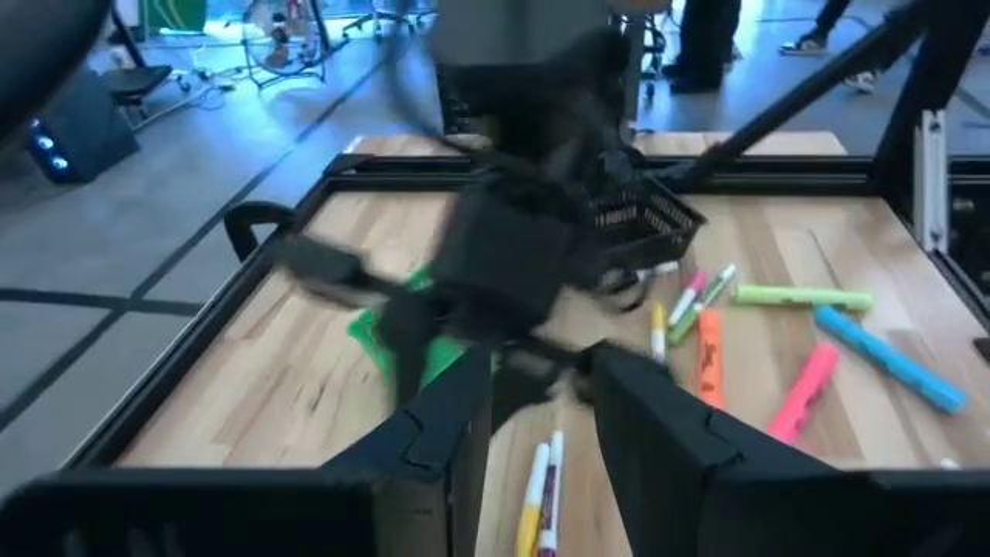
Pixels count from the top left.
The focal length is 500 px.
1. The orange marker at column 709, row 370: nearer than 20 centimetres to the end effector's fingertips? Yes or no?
no
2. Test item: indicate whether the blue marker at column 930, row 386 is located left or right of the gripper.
right
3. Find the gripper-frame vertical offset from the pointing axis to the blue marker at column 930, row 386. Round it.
down by 15 centimetres
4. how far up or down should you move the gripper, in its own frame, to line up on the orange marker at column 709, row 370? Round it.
down by 15 centimetres
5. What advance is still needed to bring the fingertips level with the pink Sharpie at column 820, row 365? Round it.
approx. 26 centimetres
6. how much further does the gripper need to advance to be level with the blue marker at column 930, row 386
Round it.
approx. 23 centimetres
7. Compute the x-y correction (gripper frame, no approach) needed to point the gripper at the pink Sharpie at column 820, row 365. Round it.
right by 25 centimetres, then down by 14 centimetres
